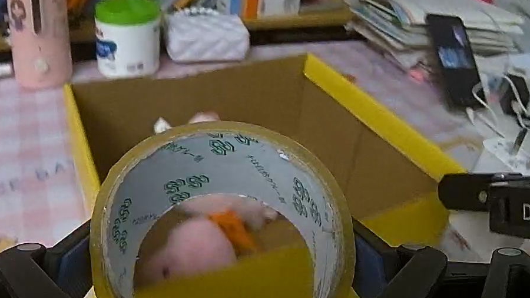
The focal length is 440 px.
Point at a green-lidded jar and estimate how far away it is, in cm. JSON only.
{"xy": [128, 36], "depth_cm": 58.3}
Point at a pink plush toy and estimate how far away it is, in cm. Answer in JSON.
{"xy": [190, 251], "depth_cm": 30.1}
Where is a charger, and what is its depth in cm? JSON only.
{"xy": [514, 94], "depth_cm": 57.8}
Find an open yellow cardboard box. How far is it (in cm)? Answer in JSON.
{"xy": [381, 118], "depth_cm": 35.2}
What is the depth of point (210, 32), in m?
0.665
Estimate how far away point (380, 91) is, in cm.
65.6
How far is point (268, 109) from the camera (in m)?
0.447
